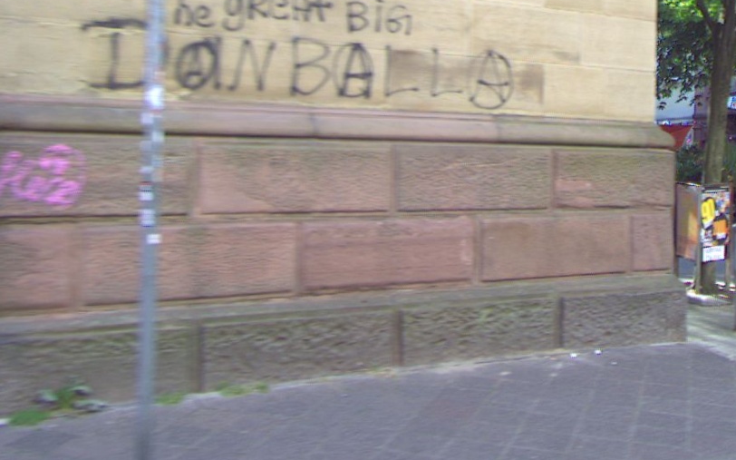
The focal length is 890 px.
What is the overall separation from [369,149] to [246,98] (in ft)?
2.84

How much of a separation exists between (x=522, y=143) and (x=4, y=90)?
3479mm

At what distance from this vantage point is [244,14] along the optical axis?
5.75m

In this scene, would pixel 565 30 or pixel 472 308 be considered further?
pixel 565 30

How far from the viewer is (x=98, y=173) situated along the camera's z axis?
5355 millimetres

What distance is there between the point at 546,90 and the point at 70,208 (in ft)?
11.5

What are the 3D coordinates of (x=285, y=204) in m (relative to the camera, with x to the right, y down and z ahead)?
(-0.52, -0.16, 5.82)

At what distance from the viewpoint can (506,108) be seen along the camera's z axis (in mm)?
6718

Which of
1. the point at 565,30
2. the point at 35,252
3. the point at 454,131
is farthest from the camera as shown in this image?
the point at 565,30

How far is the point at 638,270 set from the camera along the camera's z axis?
23.2ft

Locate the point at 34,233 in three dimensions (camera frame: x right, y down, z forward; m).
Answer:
(-1.86, 0.01, 5.25)

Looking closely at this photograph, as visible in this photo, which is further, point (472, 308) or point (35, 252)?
point (472, 308)

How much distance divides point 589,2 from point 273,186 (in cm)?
300

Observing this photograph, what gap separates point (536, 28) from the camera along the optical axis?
674 cm

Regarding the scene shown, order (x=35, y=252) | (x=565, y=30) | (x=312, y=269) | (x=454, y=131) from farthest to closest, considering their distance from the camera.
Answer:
(x=565, y=30)
(x=454, y=131)
(x=312, y=269)
(x=35, y=252)

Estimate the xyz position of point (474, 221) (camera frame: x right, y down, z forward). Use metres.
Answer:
(0.79, -0.06, 6.51)

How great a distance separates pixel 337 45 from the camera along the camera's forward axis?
19.8ft

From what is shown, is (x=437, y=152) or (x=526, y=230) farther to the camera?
(x=526, y=230)

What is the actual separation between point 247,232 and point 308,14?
145 centimetres

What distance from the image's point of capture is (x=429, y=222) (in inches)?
249

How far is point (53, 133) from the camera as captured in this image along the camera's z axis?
526 cm

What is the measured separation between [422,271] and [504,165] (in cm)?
98

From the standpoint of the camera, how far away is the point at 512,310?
655 centimetres
